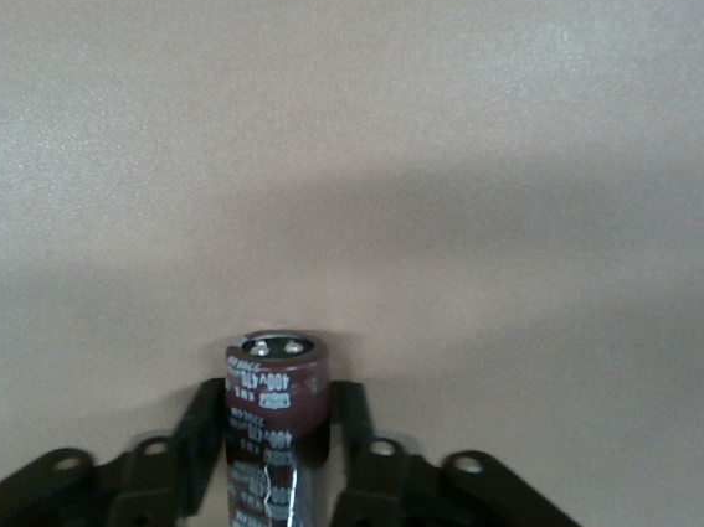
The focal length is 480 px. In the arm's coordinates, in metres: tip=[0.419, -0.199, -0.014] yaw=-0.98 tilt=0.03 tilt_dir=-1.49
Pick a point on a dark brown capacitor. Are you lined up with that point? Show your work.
Dark brown capacitor: at (273, 420)
Going straight down, the gripper lands at: (280, 426)
Offset right in the image ≈ 0.000 m
Offset up in the image ≈ 0.017 m
Image right, in the arm's axes = (cos(yaw), sin(yaw)) = (cos(-0.98), sin(-0.98)) = (0.557, -0.830)
Image up, in the arm's axes = (-sin(yaw), cos(yaw)) = (0.830, 0.557)
Move = offset right * image right + offset up * image up = 0.000 * (0.557, -0.830) + 0.017 * (0.830, 0.557) = (0.014, 0.009) m
Goal = tip + move = (0.419, -0.199) + (0.014, 0.009) = (0.433, -0.190) m
Distance to move = sqrt(0.014^2 + 0.009^2) = 0.017 m
Lined up (within 0.02 m)? 0.017 < 0.02, so yes
